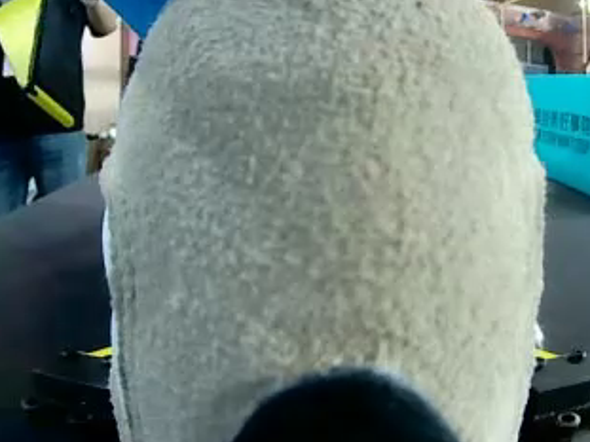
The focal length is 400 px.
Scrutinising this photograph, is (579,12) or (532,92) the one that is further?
(579,12)

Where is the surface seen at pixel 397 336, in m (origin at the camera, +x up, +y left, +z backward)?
(-0.013, -0.011, -0.041)

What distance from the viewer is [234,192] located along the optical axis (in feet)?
0.145

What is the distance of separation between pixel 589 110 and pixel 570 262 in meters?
0.250

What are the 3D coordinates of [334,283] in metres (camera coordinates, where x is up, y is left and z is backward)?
(-0.007, -0.004, -0.041)

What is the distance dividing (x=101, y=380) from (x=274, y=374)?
0.180 ft

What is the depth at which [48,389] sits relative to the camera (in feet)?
0.224

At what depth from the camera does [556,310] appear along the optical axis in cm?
17.6

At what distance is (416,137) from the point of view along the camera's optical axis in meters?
0.043

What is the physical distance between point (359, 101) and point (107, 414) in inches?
2.90

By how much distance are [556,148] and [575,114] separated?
5.9 cm

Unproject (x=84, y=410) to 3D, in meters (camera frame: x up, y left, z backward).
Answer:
(-0.039, 0.043, -0.067)

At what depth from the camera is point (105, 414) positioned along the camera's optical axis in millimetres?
67

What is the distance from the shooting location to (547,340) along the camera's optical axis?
15.4 cm

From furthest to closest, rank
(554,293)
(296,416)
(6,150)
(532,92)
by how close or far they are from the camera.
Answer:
(6,150), (532,92), (554,293), (296,416)

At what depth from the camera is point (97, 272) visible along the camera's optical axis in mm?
237

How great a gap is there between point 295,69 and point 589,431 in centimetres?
8.1

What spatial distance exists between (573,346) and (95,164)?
198.1 cm

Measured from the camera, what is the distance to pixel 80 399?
0.069 metres

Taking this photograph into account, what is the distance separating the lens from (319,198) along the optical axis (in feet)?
0.139

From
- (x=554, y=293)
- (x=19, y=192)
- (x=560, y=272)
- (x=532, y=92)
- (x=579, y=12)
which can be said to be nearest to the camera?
(x=554, y=293)

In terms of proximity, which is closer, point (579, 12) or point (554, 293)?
point (554, 293)

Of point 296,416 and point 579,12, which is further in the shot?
point 579,12
